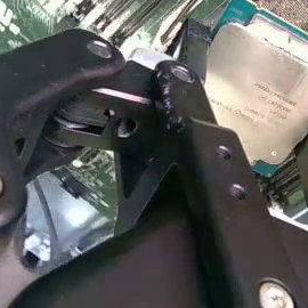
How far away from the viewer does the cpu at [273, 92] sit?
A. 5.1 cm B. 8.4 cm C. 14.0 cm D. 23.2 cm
C
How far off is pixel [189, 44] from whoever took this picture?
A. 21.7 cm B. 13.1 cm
B
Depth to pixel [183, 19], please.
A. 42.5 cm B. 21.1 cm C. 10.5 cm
B
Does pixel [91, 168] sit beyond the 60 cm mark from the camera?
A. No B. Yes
A
